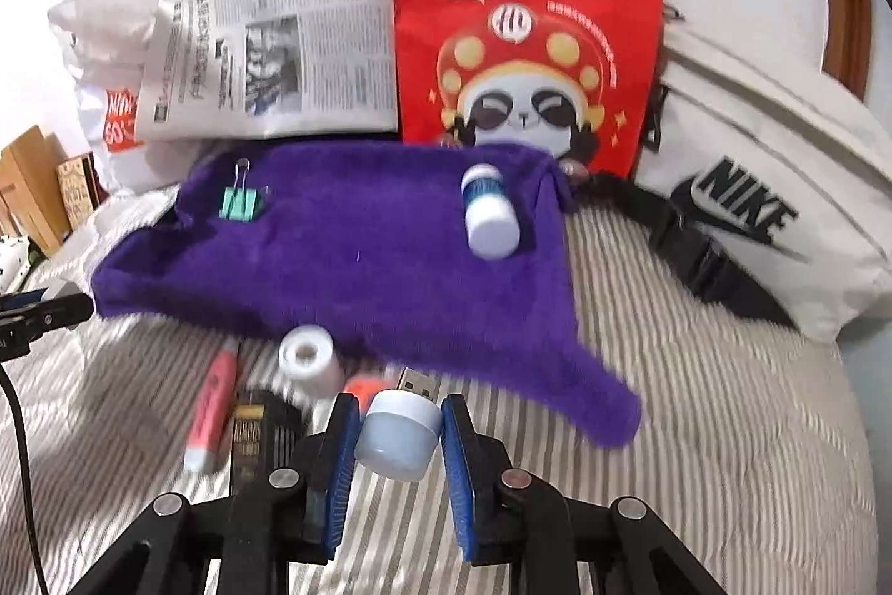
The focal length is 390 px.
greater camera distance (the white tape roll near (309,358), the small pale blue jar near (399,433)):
white tape roll
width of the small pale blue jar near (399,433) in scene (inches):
0.9
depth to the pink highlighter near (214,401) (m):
0.194
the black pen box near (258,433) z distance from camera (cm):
18.0
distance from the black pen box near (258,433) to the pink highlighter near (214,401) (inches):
1.4
